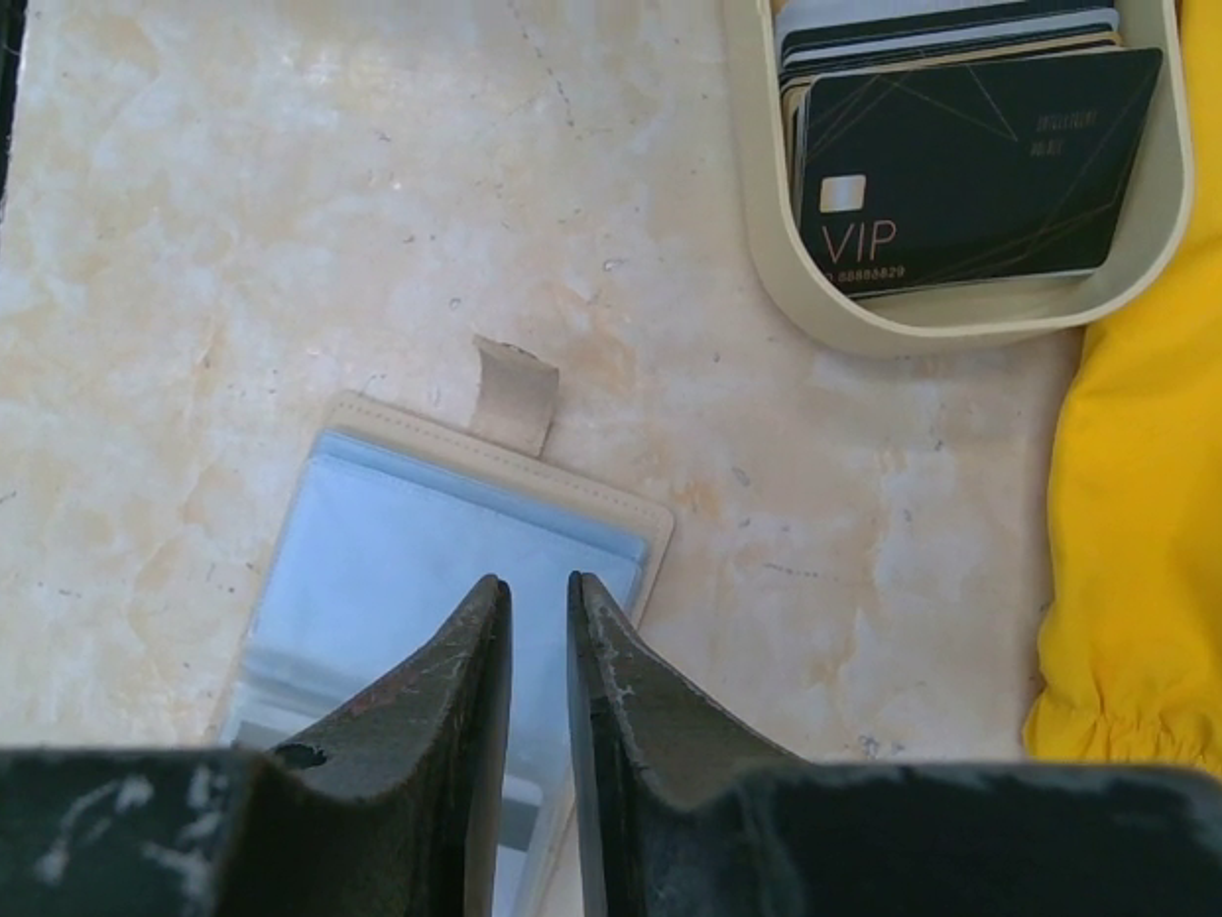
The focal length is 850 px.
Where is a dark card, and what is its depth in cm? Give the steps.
Position in the image: (969, 158)
Endpoints: (798, 190), (1133, 158)
Size in pixels = sqrt((1133 - 798)^2 + (190 - 158)^2) = 337 px
Actual size: about 8.6 cm
Distance from the camera = focal length * actual size / size in pixels = 850 * 8.6 / 337 = 21.7 cm
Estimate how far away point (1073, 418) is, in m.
0.225
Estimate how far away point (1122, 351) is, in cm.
22.0
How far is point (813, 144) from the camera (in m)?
0.203
